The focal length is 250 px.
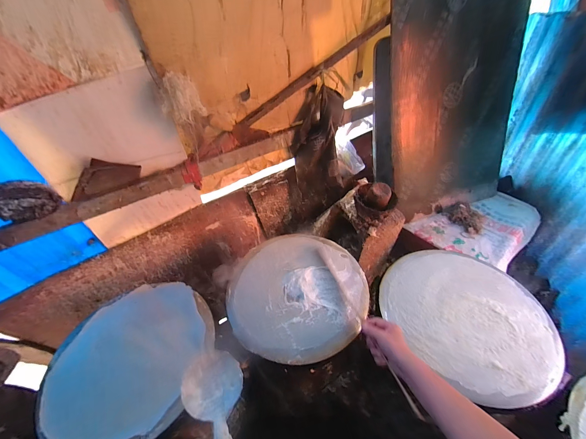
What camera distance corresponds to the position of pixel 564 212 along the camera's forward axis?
98.7cm

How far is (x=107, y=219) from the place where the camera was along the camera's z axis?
735 mm

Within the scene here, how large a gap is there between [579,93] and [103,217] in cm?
150.7

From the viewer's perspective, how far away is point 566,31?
778mm

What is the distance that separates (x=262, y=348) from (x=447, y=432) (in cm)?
36.6

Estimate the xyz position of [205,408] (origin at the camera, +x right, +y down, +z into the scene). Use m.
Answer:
(-0.147, 0.318, 0.428)

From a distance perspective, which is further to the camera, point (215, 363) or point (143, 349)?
point (143, 349)

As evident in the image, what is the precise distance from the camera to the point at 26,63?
45.9 cm

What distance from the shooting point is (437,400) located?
0.419 meters

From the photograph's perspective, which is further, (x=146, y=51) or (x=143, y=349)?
(x=143, y=349)

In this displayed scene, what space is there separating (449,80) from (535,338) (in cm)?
78.3

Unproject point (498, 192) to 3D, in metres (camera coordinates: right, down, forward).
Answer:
(0.899, -0.119, 1.115)

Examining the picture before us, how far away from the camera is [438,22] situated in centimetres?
76.2

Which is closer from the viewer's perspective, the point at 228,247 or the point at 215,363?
the point at 215,363

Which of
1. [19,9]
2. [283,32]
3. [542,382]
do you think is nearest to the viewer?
[19,9]

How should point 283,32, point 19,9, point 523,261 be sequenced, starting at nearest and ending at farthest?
1. point 19,9
2. point 283,32
3. point 523,261

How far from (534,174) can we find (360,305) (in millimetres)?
959

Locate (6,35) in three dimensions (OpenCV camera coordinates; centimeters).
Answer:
(-48.5, -31.2, 43.1)

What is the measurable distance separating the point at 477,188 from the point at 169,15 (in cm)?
118.5

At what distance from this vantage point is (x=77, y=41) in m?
0.479

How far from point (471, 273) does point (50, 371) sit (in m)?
1.052

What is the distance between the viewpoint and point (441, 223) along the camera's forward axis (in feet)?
3.336

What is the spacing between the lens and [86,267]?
0.778m
